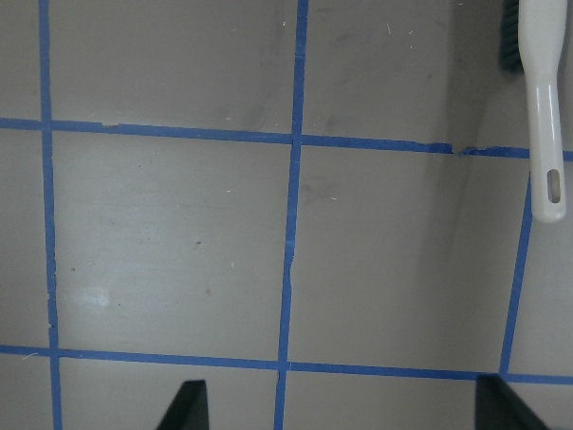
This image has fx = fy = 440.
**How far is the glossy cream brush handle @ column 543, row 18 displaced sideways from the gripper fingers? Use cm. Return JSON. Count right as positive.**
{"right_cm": 18.0}

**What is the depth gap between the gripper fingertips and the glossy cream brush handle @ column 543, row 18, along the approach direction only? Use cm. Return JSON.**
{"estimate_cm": 22.2}

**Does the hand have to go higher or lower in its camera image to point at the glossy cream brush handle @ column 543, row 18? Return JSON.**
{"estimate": "up"}

